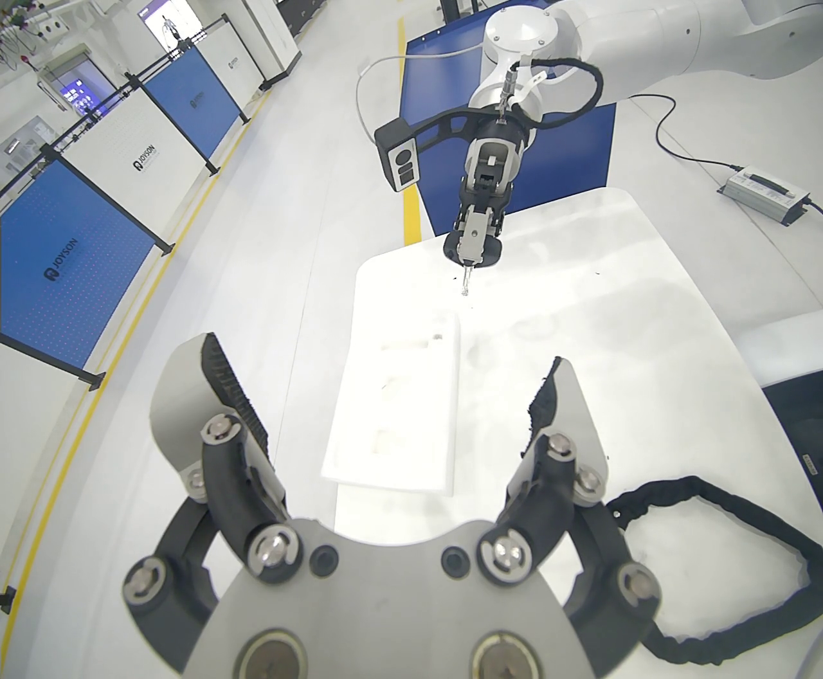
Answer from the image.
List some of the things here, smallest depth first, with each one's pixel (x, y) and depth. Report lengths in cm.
white foam tray: [393, 428]; 48.1 cm
blue partition panel: [573, 158]; 62.4 cm
display screen: [80, 94]; 281.4 cm
white partition panel: [134, 154]; 288.8 cm
blue partition panel: [187, 89]; 356.6 cm
white partition panel: [222, 48]; 419.1 cm

